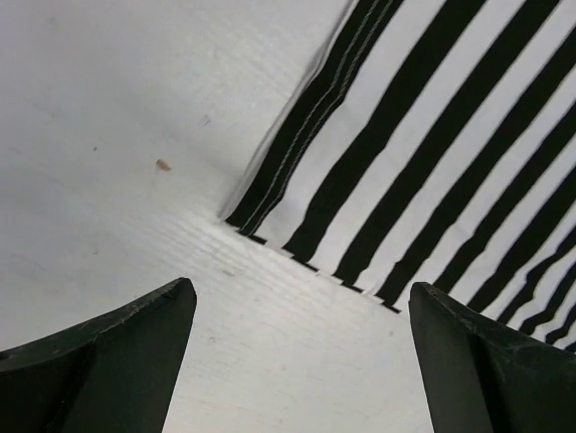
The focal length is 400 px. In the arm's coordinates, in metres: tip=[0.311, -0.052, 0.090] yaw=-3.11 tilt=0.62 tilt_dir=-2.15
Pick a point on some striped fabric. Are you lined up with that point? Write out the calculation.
Striped fabric: pixel (456, 151)
Going straight down, the gripper lands at: (253, 228)
Gap right in the picture: about 0.126 m
Gap up in the picture: about 0.035 m
Picture right, in the arm's axes = (cos(yaw), sin(yaw)) = (cos(-3.11), sin(-3.11)) = (-1.000, -0.032)
Picture up, in the arm's axes = (-sin(yaw), cos(yaw)) = (0.032, -1.000)
Move = gap right * picture right + gap up * picture up = 0.126 * (-1.000, -0.032) + 0.035 * (0.032, -1.000) = (-0.125, -0.039) m
Goal = tip + move = (0.311, -0.052) + (-0.125, -0.039) = (0.186, -0.091) m
Length of the move = sqrt((-0.125)^2 + (-0.039)^2) = 0.131 m
Lined up (within 0.02 m)? 0.131 >= 0.02, so no
